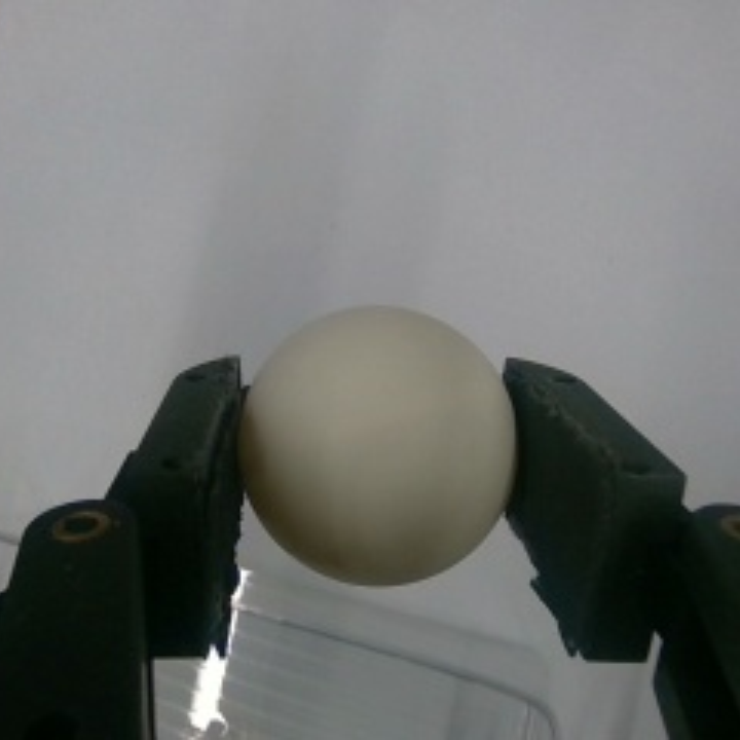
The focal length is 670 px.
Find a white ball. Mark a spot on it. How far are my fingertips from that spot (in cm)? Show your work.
Where the fingertips would meet: at (371, 414), depth ~ 11.4 cm
White ball: at (374, 442), depth ~ 7.7 cm
Forward = object depth - fingertip depth = 7.7 - 11.4 = -3.7 cm
Right of the fingertips ~ -0.3 cm
Down from the fingertips ~ 0.1 cm
Total distance = sqrt(forward**2 + right**2 + down**2) = sqrt((-3.7)**2 + (-0.3)**2 + 0.1**2) = 3.7 cm
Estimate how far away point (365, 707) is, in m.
0.295
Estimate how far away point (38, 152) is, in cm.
39.0
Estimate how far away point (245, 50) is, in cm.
35.8
